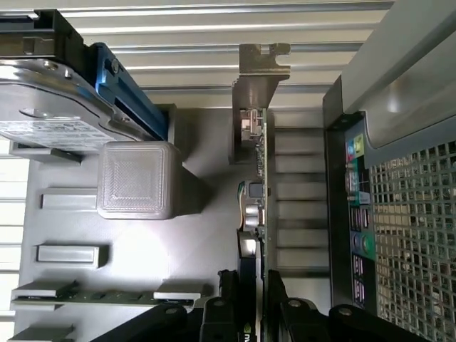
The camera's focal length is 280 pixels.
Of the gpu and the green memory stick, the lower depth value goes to the gpu.
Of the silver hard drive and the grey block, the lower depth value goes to the grey block.
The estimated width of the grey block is 30 mm.
